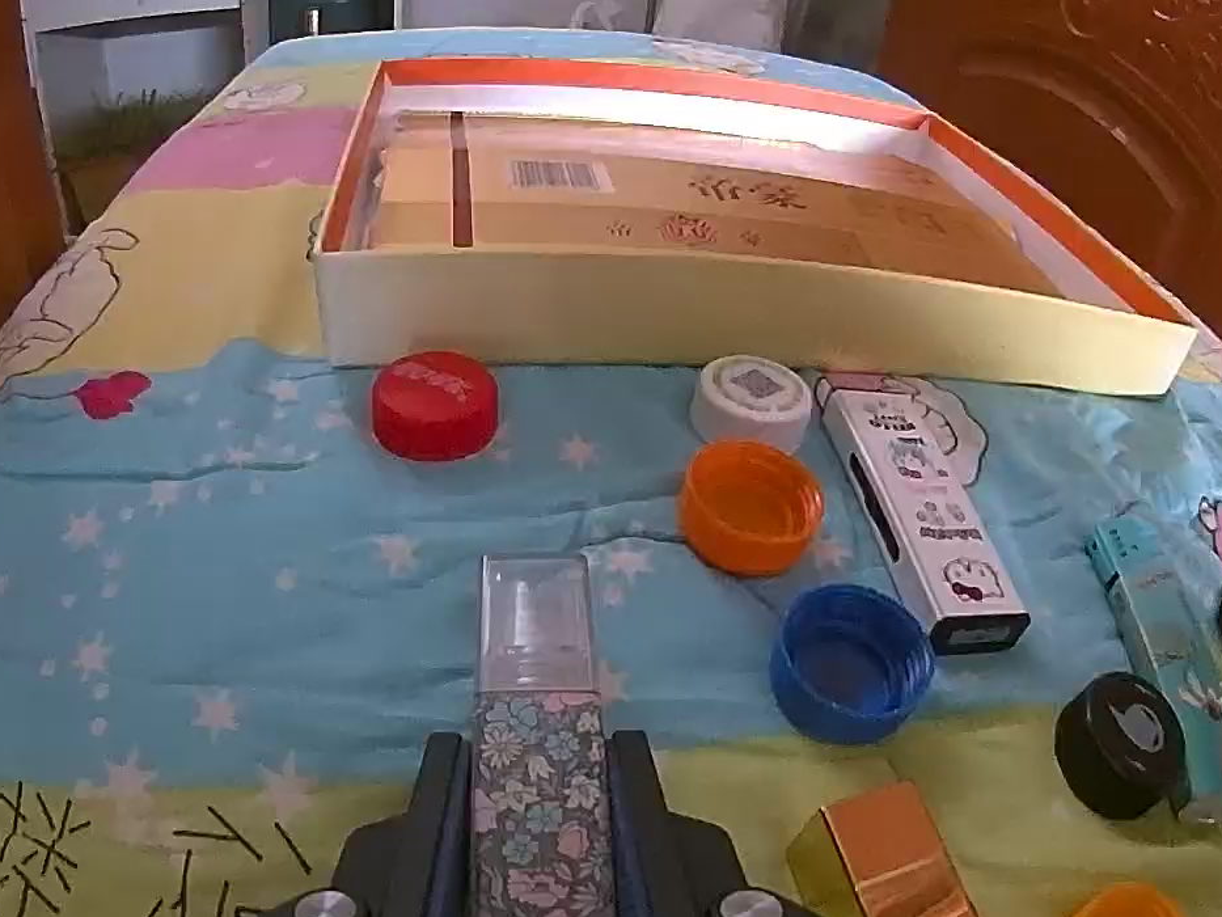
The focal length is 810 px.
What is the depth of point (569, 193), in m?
0.28
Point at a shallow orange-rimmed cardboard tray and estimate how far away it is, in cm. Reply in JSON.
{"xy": [465, 227], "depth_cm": 25.6}
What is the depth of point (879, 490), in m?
0.17
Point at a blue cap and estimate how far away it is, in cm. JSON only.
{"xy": [850, 664], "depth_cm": 14.5}
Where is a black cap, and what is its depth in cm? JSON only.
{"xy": [1120, 735], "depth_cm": 12.4}
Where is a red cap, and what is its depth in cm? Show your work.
Location: (435, 405)
Endpoints: (371, 406), (497, 406)
Span in pixels = 497 - 371 = 126 px
Actual span ≈ 2.9 cm
Distance = focal length × actual span / span in pixels = 810 × 2.9 / 126 = 18.6 cm
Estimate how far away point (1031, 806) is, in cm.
12.7
